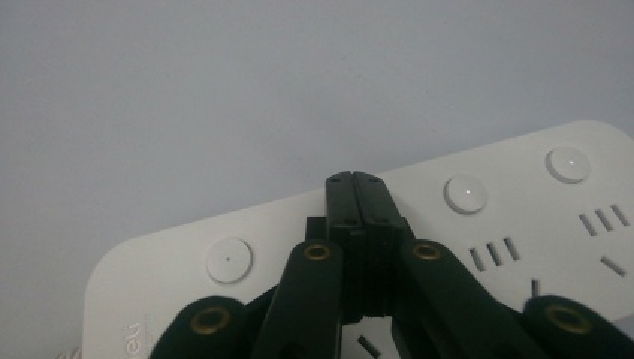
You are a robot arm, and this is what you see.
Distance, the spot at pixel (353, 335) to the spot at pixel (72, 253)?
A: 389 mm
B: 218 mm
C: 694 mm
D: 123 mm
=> D
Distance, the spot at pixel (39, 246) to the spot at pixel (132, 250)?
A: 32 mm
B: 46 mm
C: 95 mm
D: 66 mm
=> D
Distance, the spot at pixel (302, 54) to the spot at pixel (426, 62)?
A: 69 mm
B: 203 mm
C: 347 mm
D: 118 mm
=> A
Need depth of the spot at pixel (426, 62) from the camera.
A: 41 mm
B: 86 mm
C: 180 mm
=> C
